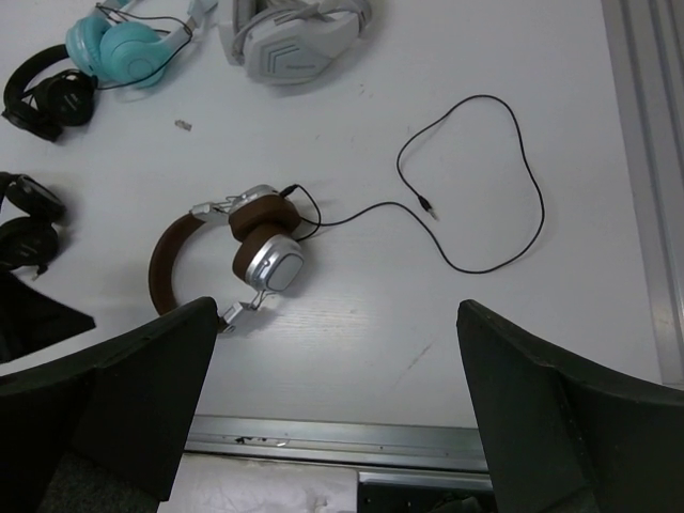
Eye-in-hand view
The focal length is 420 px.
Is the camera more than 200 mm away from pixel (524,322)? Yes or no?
Yes

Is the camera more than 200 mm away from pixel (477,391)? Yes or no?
No

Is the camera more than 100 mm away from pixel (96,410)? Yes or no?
No

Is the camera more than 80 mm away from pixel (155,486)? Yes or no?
Yes

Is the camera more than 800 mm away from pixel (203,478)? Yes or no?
No

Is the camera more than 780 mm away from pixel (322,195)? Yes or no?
No

